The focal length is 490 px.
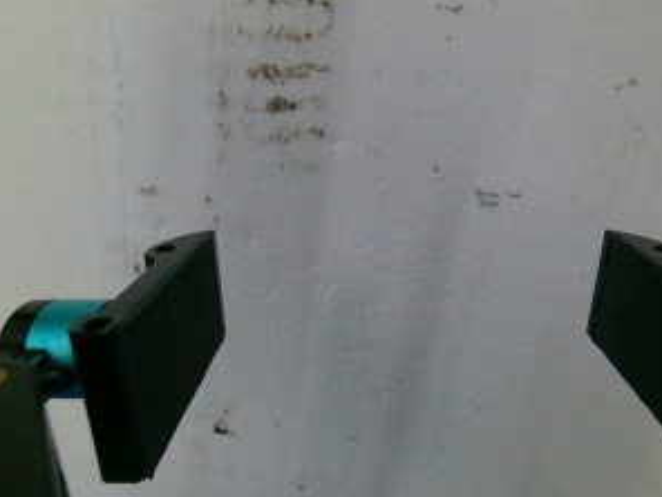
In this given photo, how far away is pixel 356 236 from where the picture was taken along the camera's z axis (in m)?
0.181

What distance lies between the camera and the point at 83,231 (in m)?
0.196

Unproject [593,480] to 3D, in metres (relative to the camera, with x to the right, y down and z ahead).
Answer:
(0.107, 0.094, 0.189)

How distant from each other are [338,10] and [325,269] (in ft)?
0.301

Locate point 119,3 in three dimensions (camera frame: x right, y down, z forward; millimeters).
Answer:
(-74, -87, 175)

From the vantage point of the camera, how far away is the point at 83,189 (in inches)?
7.55

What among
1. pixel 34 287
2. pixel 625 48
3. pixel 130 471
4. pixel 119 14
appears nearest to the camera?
pixel 130 471

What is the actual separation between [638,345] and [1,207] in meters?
0.221

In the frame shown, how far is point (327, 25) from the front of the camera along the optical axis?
0.545 feet

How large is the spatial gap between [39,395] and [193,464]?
0.549ft

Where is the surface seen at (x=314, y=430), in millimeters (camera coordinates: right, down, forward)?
(-7, 75, 201)

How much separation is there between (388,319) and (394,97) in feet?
0.269

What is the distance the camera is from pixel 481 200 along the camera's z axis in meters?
0.171

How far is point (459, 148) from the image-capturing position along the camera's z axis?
169 mm

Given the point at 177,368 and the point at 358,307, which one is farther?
the point at 358,307

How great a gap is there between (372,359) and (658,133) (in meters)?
0.131

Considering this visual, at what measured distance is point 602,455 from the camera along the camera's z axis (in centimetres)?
18.6

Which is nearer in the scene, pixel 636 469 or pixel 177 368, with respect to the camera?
pixel 177 368

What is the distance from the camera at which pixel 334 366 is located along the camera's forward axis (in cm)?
19.3

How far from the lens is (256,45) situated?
0.171m

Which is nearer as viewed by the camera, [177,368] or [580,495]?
[177,368]

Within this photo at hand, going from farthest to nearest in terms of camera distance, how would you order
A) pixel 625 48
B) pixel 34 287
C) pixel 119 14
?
pixel 34 287
pixel 119 14
pixel 625 48

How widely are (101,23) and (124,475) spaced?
0.162 m
